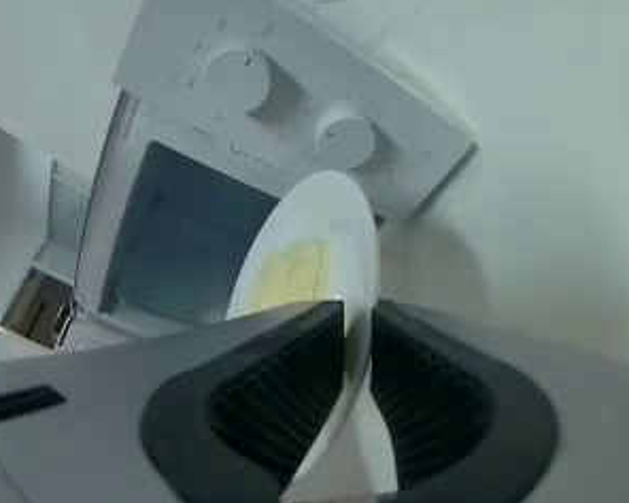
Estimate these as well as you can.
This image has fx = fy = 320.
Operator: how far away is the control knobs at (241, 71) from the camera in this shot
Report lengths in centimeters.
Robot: 16.1
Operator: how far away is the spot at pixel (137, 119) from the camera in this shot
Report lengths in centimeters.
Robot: 22.3
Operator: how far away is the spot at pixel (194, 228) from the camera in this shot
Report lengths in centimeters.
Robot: 62.0
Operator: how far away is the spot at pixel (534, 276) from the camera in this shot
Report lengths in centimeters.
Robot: 18.0
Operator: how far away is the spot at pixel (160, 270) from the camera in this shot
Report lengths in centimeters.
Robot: 52.7
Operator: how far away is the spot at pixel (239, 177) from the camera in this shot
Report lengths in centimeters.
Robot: 27.0
